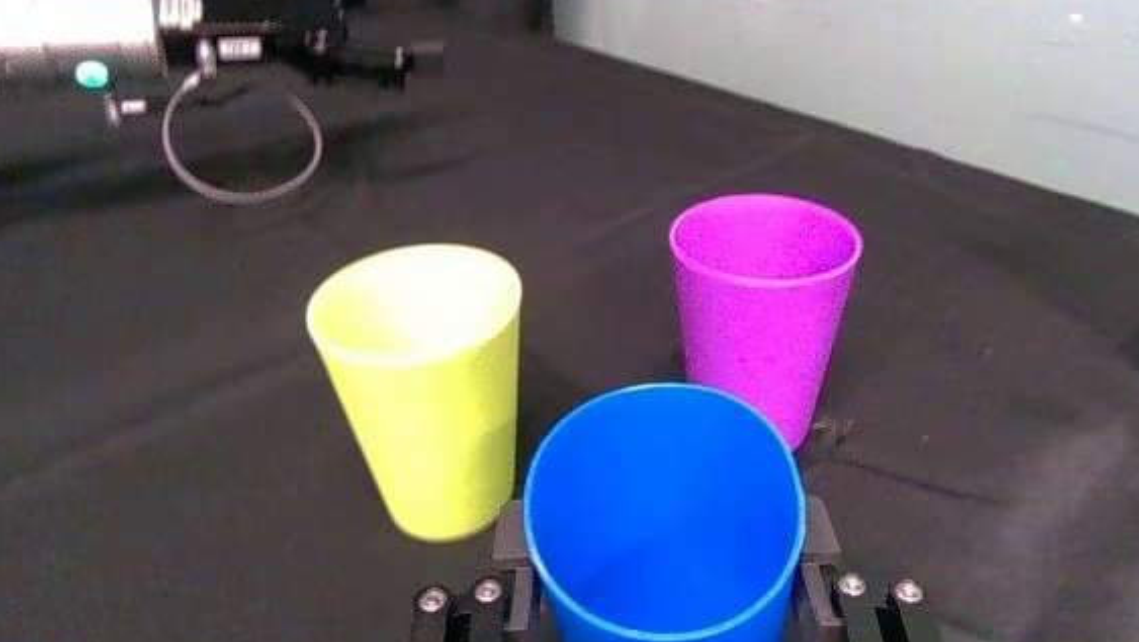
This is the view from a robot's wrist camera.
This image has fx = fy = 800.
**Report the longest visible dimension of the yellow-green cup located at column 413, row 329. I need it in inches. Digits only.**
3.8

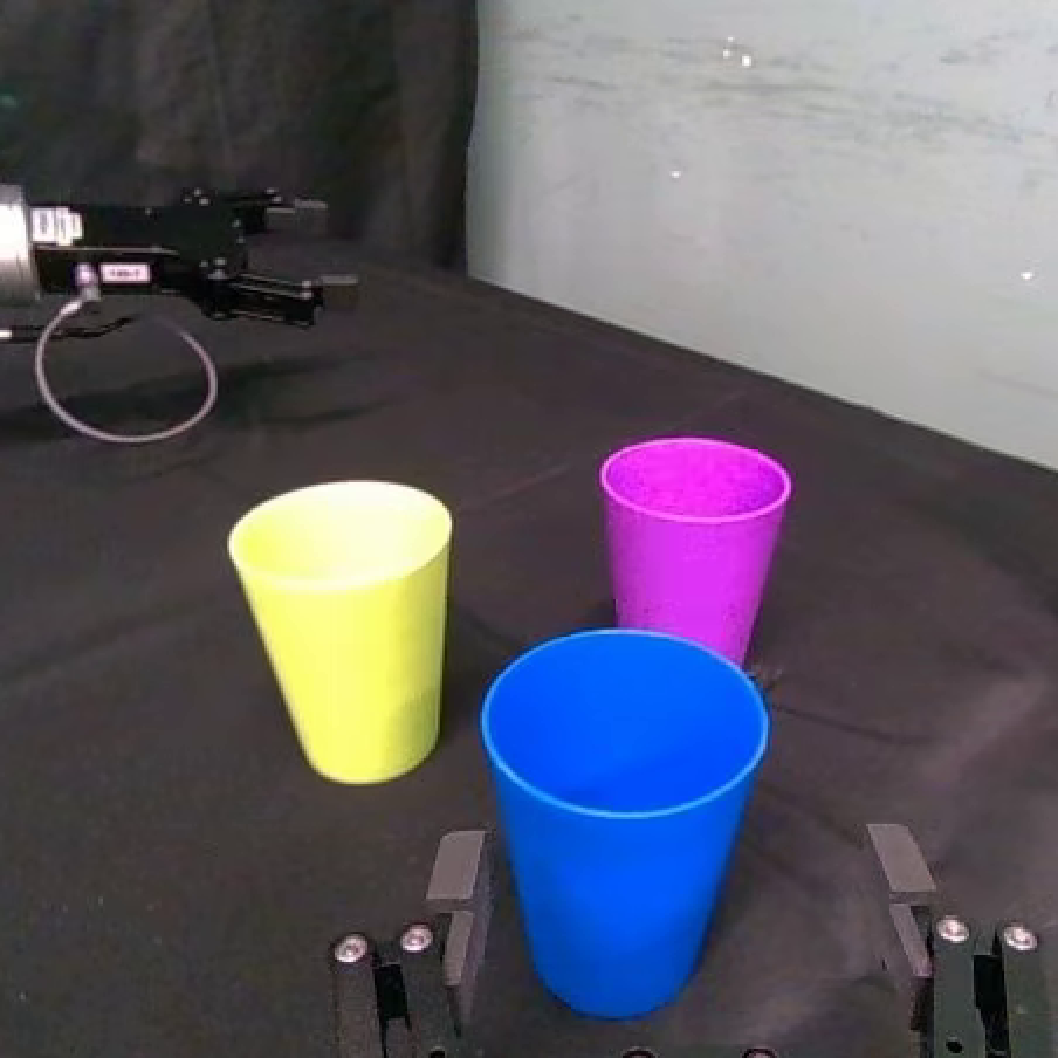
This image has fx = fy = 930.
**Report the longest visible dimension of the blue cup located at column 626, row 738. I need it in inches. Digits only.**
3.6

